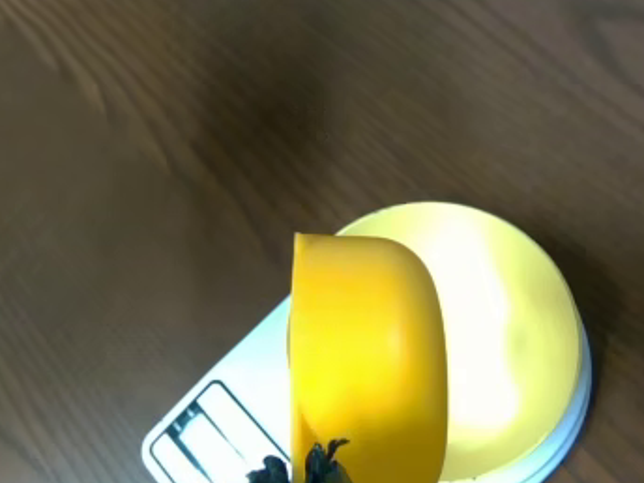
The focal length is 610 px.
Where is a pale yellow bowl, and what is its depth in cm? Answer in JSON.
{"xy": [513, 330], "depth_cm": 27.2}
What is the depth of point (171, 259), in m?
0.38
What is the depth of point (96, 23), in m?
0.46
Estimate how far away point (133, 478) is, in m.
0.34
